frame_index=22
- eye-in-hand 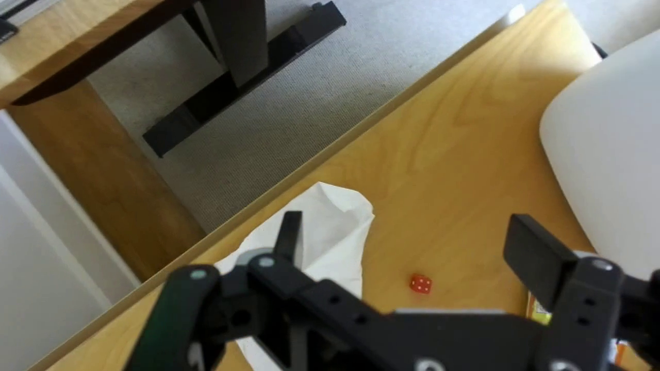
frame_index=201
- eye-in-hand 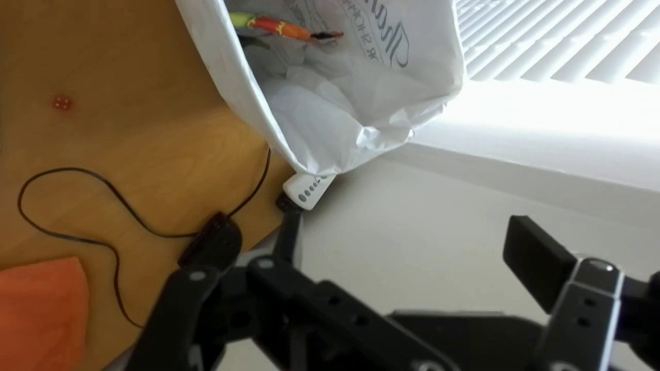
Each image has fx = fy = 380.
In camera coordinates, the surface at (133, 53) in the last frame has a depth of 486 millimetres.
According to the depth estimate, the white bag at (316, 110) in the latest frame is 401 millimetres from the camera.
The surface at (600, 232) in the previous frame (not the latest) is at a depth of 368 millimetres.
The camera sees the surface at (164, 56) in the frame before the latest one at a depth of 1105 millimetres.
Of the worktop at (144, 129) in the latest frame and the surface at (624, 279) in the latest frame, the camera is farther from the worktop at (144, 129) in the latest frame.
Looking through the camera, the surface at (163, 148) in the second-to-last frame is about 989 millimetres away.
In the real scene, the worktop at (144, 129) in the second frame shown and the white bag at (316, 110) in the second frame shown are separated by 264 millimetres, point to point.
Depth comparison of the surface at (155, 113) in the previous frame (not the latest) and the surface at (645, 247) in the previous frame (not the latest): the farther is the surface at (155, 113) in the previous frame (not the latest).
